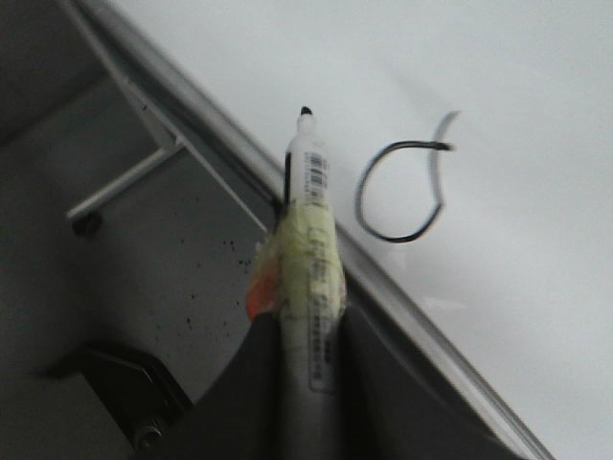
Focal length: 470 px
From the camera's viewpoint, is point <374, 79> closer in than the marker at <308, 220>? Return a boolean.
false
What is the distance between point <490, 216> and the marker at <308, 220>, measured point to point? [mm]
Close to 130 mm.
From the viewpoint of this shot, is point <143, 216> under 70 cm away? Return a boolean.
false
